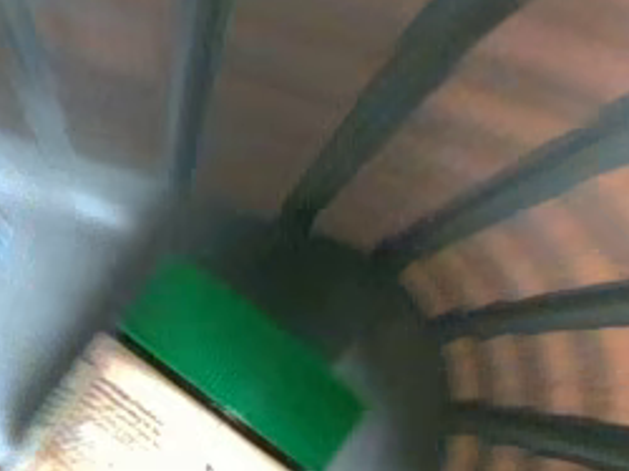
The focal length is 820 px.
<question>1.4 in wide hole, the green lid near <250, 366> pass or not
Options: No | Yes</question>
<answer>Yes</answer>
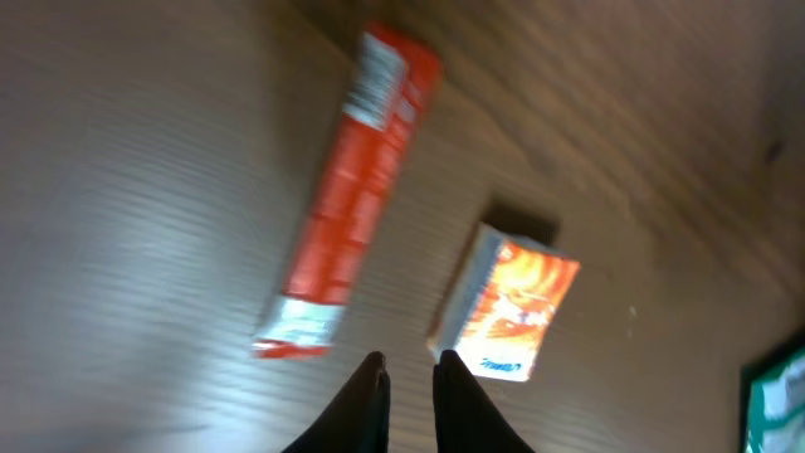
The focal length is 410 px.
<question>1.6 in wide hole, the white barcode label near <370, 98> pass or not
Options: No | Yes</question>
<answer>Yes</answer>
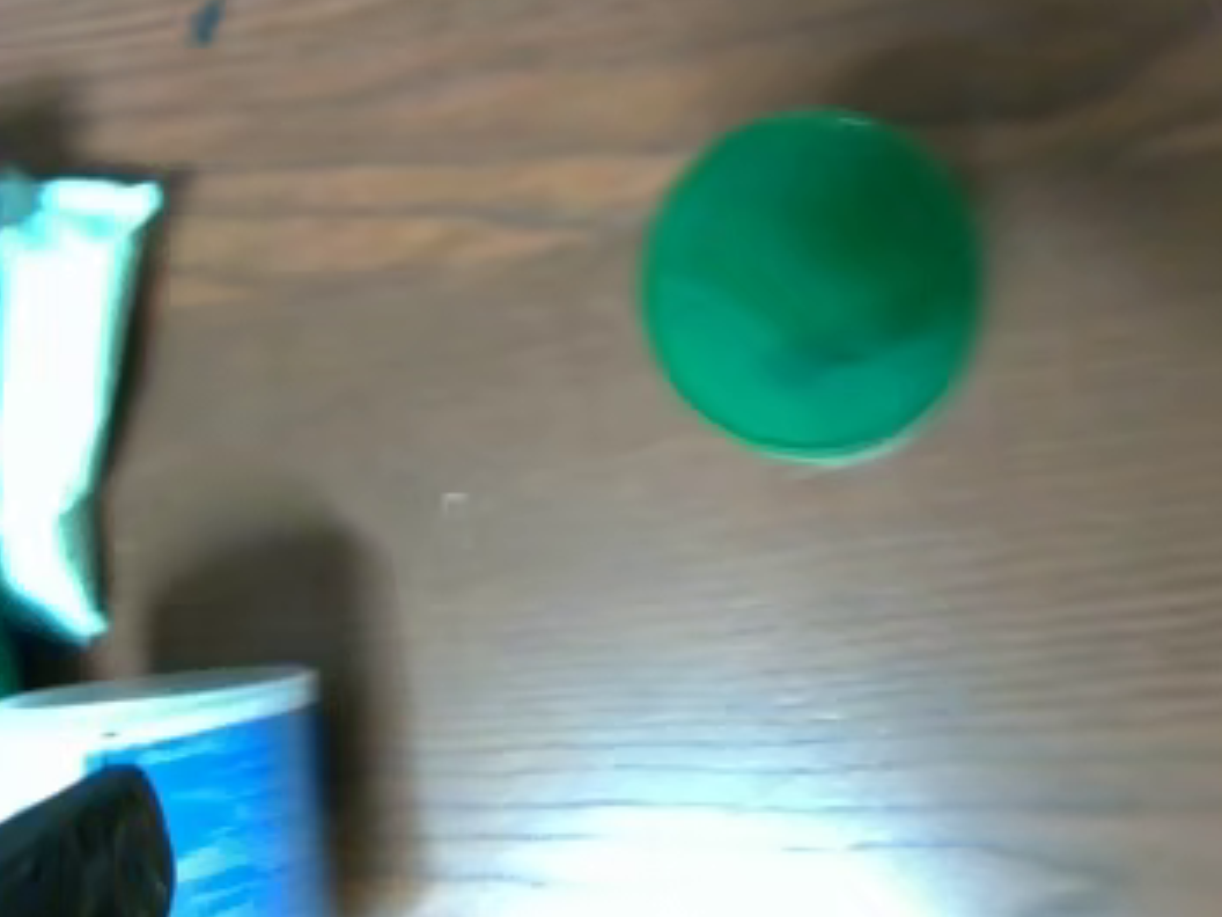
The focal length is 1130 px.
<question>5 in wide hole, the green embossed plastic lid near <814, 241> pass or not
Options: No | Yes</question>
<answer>Yes</answer>
